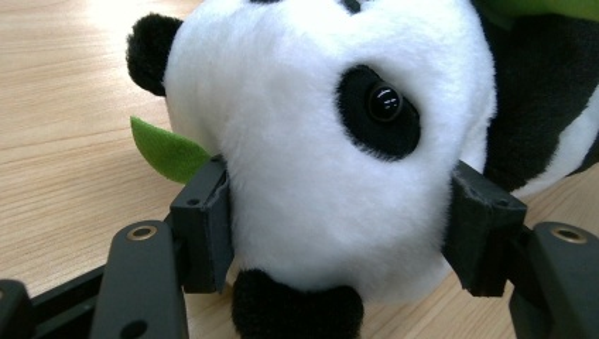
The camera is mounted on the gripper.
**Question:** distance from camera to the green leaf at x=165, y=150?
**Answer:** Approx. 3.9 inches.

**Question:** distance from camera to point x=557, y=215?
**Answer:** Approx. 8.2 inches.

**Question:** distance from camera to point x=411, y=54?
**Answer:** Approx. 3.1 inches.

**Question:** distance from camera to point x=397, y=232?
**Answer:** Approx. 3.3 inches.

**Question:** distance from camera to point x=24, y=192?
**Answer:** Approx. 5.1 inches.

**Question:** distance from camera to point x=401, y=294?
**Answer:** Approx. 3.7 inches.

